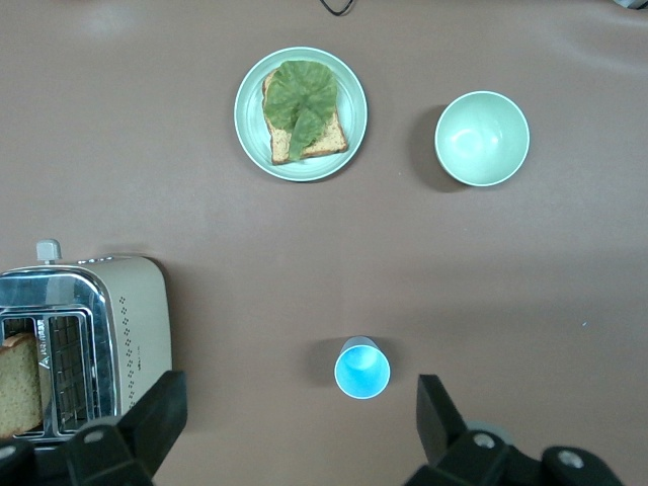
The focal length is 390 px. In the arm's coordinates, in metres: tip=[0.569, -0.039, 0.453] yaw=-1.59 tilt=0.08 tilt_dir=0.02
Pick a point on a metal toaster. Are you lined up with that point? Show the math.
Metal toaster: pixel (87, 339)
Spot straight below the gripper: (322, 283)
Gap right in the image ~ -0.269 m
Gap up in the image ~ -0.042 m
Image right, in the arm's axes = (cos(yaw), sin(yaw)) = (cos(-1.59), sin(-1.59)) = (-0.019, -1.000)
Image up, in the arm's axes = (-sin(yaw), cos(yaw)) = (1.000, -0.019)
Move = gap right * image right + gap up * image up = -0.269 * (-0.019, -1.000) + (-0.042) * (1.000, -0.019) = (-0.037, 0.270) m
Goal = tip + move = (0.569, -0.039) + (-0.037, 0.270) = (0.532, 0.231) m
Length of the move = sqrt((-0.037)**2 + 0.270**2) = 0.273 m
Lined up (within 0.02 m)? 0.273 >= 0.02, so no
